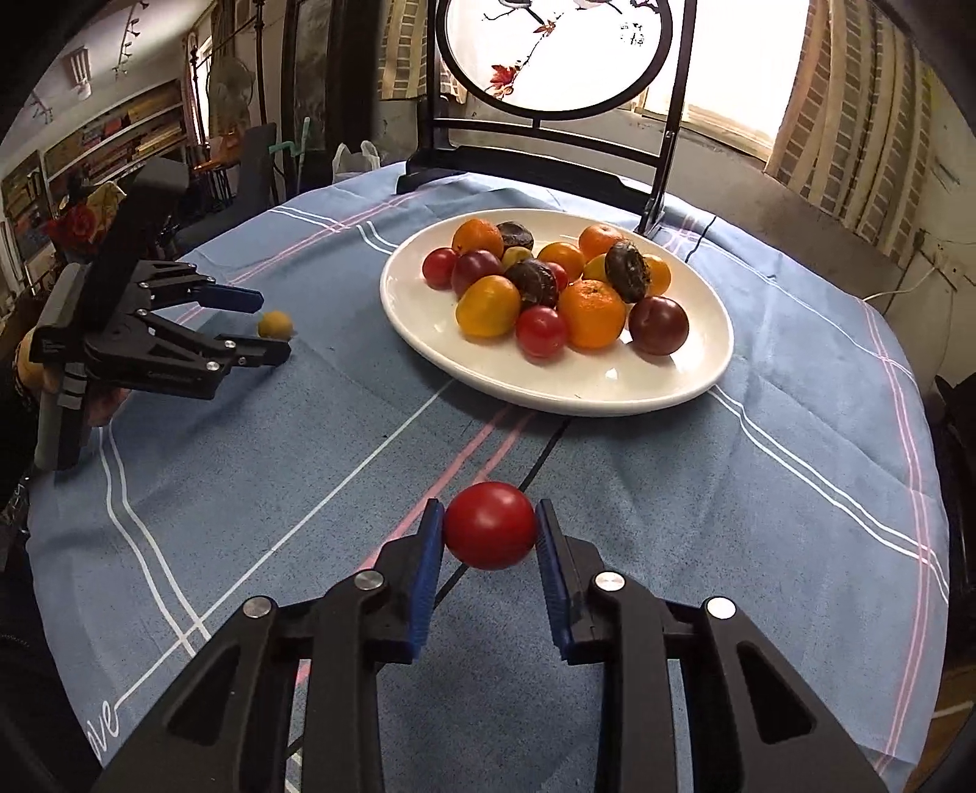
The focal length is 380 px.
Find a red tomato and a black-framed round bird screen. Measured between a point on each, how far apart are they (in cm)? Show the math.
Red tomato: pixel (491, 533), depth ≈ 11.3 cm
Black-framed round bird screen: pixel (549, 130), depth ≈ 36.5 cm
Gap in the image plane ≈ 39.9 cm
Depth gap = 36.5 - 11.3 = 25.2 cm
Total distance = √(gap in the image plane² + depth gap²) = √(39.9² + 25.2²) = 47.2 cm
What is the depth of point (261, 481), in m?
0.168
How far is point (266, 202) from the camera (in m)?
1.478
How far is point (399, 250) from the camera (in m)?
0.260
